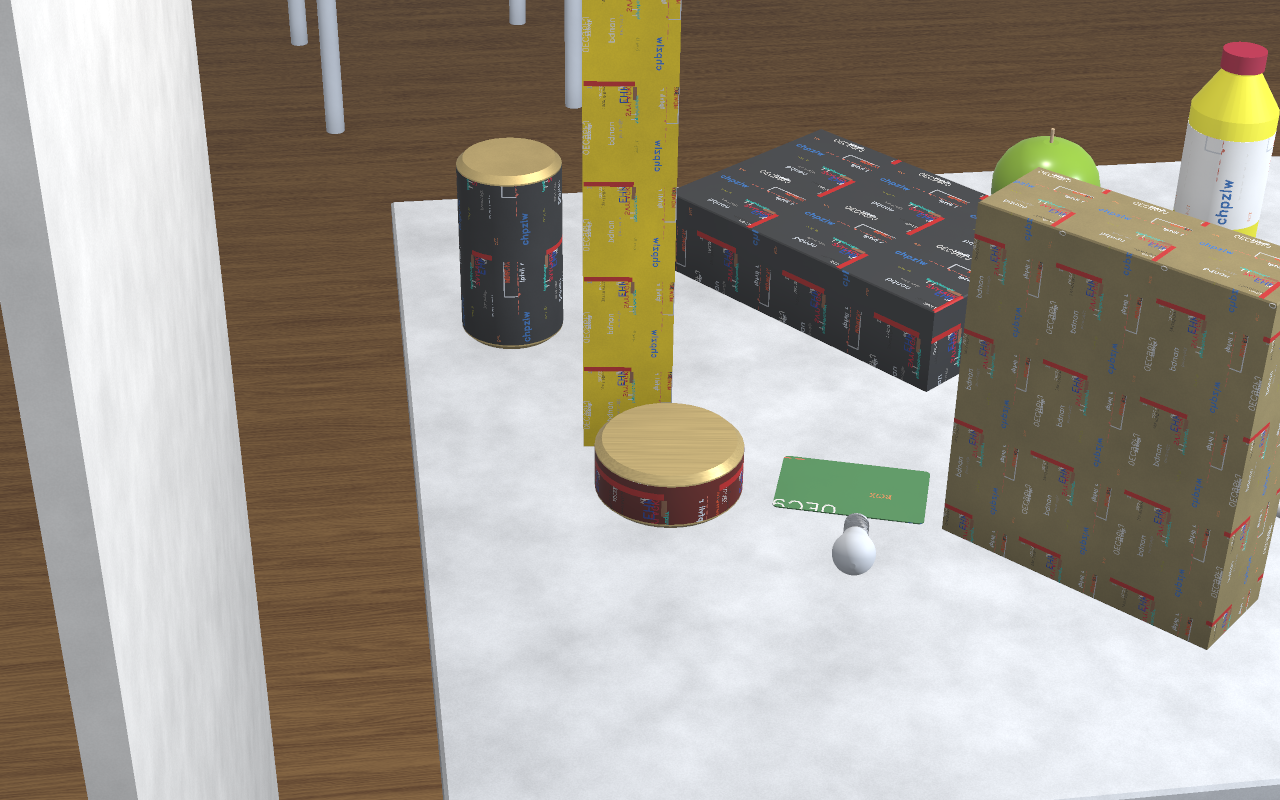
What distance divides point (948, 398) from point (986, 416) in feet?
0.58

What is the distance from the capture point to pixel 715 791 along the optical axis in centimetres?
92.8

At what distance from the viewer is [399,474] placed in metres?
2.25

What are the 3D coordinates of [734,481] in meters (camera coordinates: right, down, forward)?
(0.053, 0.046, 1.114)

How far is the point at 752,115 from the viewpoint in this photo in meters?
3.13

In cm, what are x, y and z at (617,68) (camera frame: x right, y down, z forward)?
(-1.2, -17.6, 105.6)

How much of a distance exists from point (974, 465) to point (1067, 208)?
0.16 metres

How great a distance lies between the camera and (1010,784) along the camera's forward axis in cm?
93.5

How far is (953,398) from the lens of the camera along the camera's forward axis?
123.3 cm

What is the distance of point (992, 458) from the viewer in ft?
3.50

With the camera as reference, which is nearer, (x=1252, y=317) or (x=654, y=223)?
(x=1252, y=317)

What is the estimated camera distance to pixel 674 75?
105.8cm

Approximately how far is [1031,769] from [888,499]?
230 mm

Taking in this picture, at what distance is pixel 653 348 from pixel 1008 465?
0.711ft

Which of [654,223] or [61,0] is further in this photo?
[654,223]

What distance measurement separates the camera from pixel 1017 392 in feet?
3.40

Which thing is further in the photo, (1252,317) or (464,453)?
(464,453)
